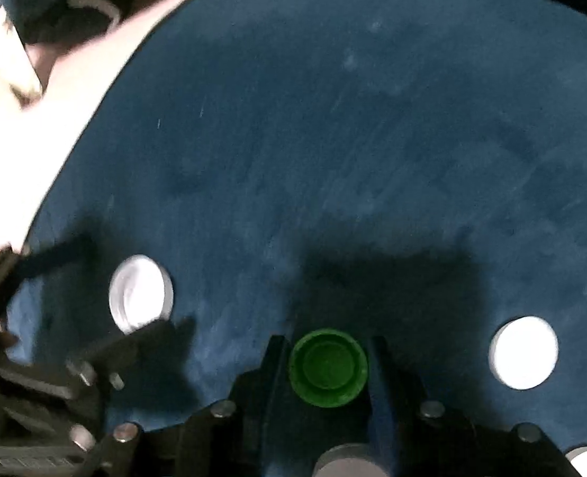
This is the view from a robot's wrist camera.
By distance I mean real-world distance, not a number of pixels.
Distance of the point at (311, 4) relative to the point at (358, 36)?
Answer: ~7.0 centimeters
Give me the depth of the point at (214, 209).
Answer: It's roughly 19.2 centimeters from the lens.
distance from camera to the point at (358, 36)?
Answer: 20.6 centimeters from the camera.
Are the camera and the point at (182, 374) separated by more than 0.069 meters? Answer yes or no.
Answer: yes
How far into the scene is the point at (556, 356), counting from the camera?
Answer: Close to 11.8 centimeters.
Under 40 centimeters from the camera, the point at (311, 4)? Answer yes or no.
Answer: yes
